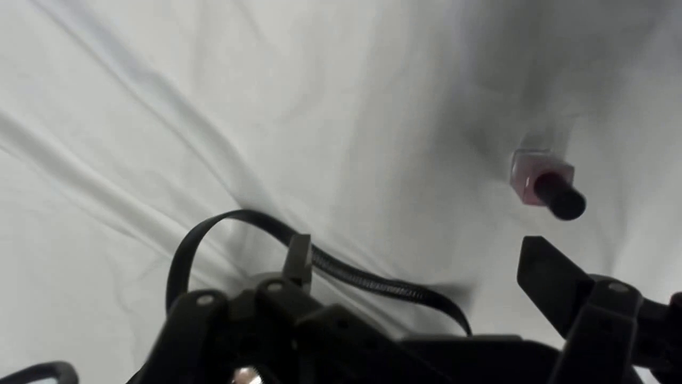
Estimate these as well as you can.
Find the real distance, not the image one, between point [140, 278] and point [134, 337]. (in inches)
3.0 inches.
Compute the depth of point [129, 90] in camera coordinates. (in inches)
12.9 inches.
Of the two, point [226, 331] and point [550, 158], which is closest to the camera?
Point [226, 331].
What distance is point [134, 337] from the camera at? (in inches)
16.2 inches.
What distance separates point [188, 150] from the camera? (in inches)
13.1 inches.
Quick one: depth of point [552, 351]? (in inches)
3.6 inches.
